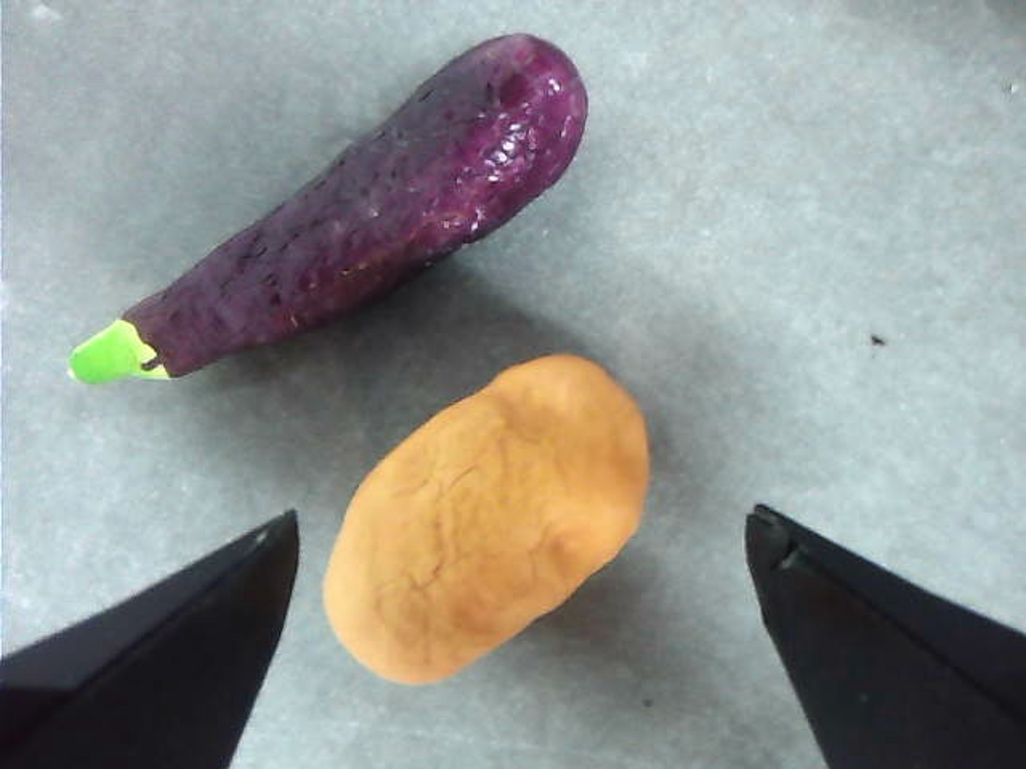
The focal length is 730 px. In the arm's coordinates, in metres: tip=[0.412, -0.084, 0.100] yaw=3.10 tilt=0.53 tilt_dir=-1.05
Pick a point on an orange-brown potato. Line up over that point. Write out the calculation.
Orange-brown potato: at (507, 500)
Spot straight below the gripper: (568, 515)
Offset right in the picture ~ -0.012 m
Offset up in the picture ~ 0.003 m
Picture right, in the arm's axes = (cos(yaw), sin(yaw)) = (cos(3.10), sin(3.10)) = (-0.999, 0.042)
Picture up, in the arm's axes = (-sin(yaw), cos(yaw)) = (-0.042, -0.999)
Move = offset right * picture right + offset up * picture up = -0.012 * (-0.999, 0.042) + 0.003 * (-0.042, -0.999) = (0.012, -0.004) m
Goal = tip + move = (0.412, -0.084) + (0.012, -0.004) = (0.424, -0.088) m
Length of the move = sqrt(0.012**2 + (-0.004)**2) = 0.013 m
Lined up before the move (within 0.02 m)? 0.013 < 0.02, so yes
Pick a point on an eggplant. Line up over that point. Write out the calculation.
Eggplant: at (486, 135)
Spot straight below the gripper: (568, 515)
Offset right in the picture ~ -0.023 m
Offset up in the picture ~ 0.096 m
Picture right, in the arm's axes = (cos(yaw), sin(yaw)) = (cos(3.10), sin(3.10)) = (-0.999, 0.042)
Picture up, in the arm's axes = (-sin(yaw), cos(yaw)) = (-0.042, -0.999)
Move = offset right * picture right + offset up * picture up = -0.023 * (-0.999, 0.042) + 0.096 * (-0.042, -0.999) = (0.019, -0.097) m
Goal = tip + move = (0.412, -0.084) + (0.019, -0.097) = (0.431, -0.181) m
Length of the move = sqrt(0.019**2 + (-0.097)**2) = 0.099 m
Lined up before the move (within 0.02 m)? 0.099 >= 0.02, so no
